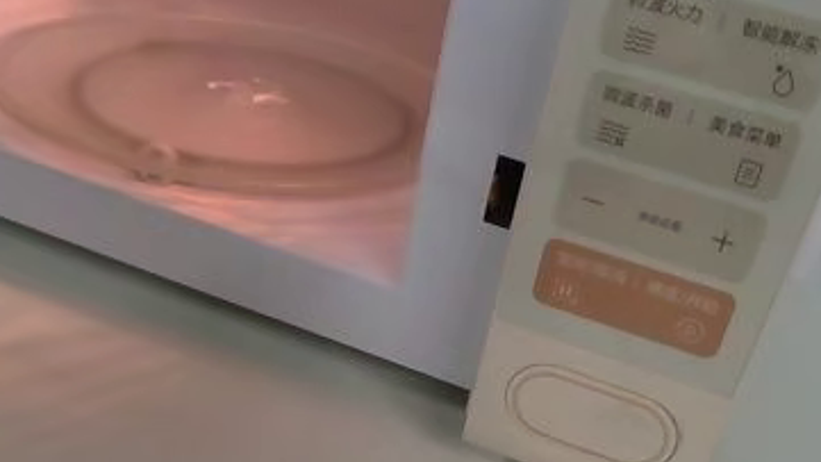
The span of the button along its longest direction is 6 centimetres.
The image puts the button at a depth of 30 centimetres.
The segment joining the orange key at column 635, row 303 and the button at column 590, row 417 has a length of 5 centimetres.
